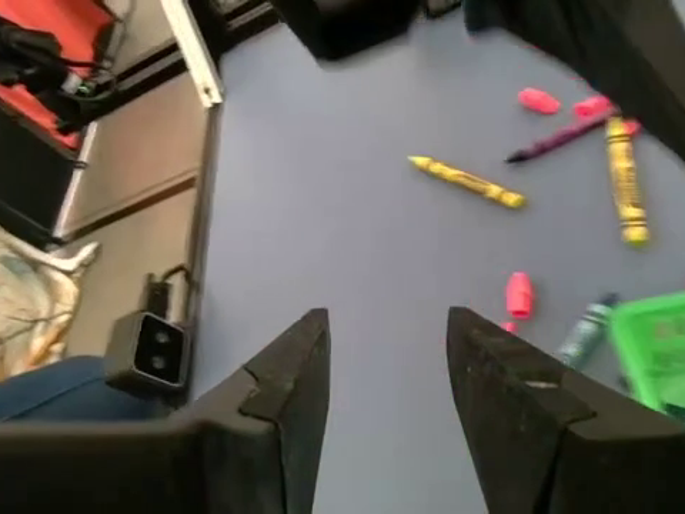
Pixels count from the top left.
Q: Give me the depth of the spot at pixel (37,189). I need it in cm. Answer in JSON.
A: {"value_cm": 234.5}
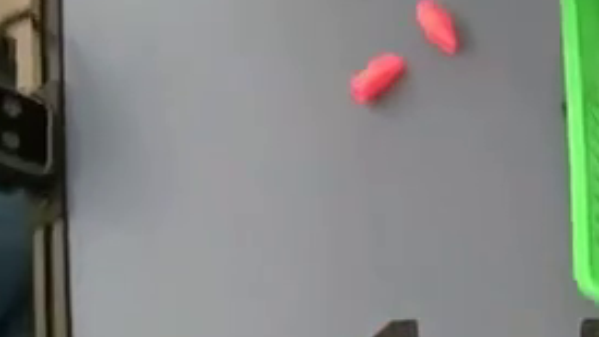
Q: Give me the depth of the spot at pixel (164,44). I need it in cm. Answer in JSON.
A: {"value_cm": 39.3}
